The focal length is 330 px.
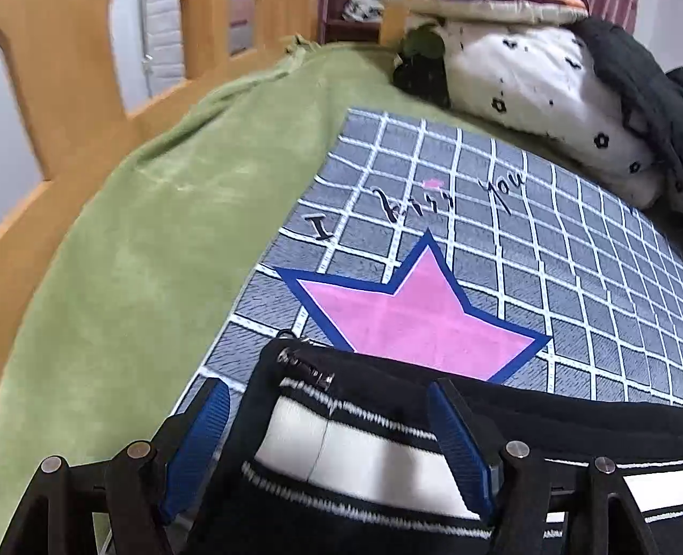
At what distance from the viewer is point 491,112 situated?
425 mm

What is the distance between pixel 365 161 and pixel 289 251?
0.145m

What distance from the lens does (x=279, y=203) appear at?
258 mm

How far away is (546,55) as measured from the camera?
0.332 meters

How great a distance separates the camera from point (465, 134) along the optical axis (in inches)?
13.31

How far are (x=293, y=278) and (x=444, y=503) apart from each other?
6.13 inches

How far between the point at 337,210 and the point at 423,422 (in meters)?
0.178

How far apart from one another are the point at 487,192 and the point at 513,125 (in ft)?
0.718

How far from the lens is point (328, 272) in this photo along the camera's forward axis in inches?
8.53

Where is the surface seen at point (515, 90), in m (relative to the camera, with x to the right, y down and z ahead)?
(0.250, -0.269, 0.368)

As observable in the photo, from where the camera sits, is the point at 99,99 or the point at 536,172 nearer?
the point at 99,99

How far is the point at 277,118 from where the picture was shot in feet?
1.182

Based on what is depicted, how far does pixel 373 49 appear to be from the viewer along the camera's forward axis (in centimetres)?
66.9

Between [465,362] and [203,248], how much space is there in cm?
19.0

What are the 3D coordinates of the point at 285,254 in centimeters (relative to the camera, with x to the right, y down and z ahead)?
(-3.8, -1.6, 22.2)

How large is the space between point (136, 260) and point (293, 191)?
0.139m

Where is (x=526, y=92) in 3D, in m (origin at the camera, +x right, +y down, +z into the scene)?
(0.263, -0.265, 0.361)

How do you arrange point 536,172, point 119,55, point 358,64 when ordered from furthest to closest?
point 119,55 → point 358,64 → point 536,172

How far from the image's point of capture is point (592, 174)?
1.306 feet

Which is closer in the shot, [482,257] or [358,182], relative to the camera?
[482,257]

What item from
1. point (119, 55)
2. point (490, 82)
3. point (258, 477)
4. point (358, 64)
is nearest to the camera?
point (258, 477)

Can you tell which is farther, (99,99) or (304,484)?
(99,99)

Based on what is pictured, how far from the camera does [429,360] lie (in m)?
0.182
